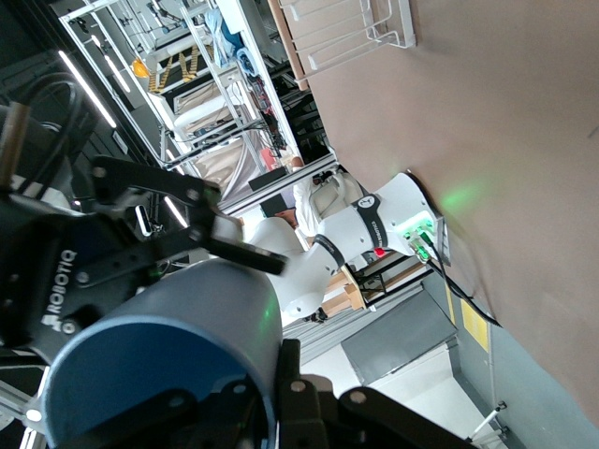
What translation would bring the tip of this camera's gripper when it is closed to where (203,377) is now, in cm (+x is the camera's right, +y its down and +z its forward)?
(-3.8, 1.5, 1.4)

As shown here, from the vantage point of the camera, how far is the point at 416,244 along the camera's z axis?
2.825ft

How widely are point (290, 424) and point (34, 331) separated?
0.16 m

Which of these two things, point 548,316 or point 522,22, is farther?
point 548,316

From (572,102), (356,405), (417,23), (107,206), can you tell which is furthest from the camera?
(417,23)

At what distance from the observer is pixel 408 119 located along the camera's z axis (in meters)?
0.72

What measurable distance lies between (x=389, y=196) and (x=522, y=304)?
342mm

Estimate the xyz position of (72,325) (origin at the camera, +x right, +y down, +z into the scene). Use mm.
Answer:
(-117, 51, 183)

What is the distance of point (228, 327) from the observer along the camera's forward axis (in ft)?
0.40

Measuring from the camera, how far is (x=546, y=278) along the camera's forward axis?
53.3 centimetres

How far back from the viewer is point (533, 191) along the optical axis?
1.544 feet

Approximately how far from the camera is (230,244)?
189 millimetres

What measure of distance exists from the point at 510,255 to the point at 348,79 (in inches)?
23.00

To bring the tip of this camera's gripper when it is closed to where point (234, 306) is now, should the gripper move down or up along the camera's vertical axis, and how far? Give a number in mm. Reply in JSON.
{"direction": "up", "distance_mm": 30}

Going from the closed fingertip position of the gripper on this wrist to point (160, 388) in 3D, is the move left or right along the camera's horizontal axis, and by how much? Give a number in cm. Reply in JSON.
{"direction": "left", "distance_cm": 5.5}

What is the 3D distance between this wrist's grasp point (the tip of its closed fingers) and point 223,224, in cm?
7.6

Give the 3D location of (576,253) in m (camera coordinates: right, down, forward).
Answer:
(0.344, 0.035, 0.450)

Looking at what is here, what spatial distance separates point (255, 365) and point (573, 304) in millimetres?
556

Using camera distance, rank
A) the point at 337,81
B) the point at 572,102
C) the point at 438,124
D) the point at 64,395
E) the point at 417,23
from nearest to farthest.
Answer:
the point at 64,395
the point at 572,102
the point at 417,23
the point at 438,124
the point at 337,81

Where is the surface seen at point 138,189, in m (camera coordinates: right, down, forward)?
(-0.093, -0.021, 0.206)

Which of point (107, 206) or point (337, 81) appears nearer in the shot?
point (107, 206)

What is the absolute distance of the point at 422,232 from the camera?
83.9cm

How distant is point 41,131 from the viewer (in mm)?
214

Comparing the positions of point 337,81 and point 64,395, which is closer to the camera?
point 64,395

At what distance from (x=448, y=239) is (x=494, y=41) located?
0.48 meters

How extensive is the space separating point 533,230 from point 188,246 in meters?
0.50

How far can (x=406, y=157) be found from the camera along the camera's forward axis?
816 mm
